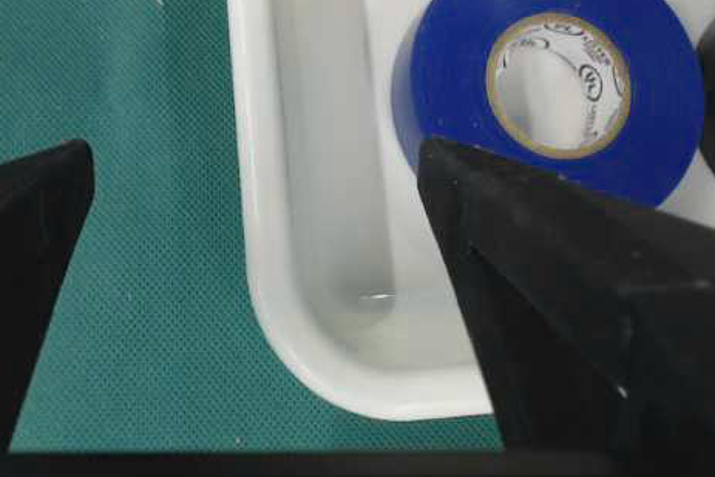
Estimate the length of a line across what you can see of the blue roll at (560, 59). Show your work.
Actual span ≈ 7.3 cm
Edges: (422, 17), (701, 103)
Apparent span = √((701 − 422)² + (103 − 17)²) = 292 px
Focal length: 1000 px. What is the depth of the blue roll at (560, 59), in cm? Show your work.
Distance = focal length × actual span / apparent span = 1000 × 7.3 / 292 = 25.0 cm
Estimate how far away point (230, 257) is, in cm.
24.7
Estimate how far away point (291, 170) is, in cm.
21.3
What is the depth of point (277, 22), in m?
0.22
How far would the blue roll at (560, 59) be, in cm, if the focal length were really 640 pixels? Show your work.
Distance = focal length × actual span / apparent span = 640 × 7.3 / 292 = 16.0 cm
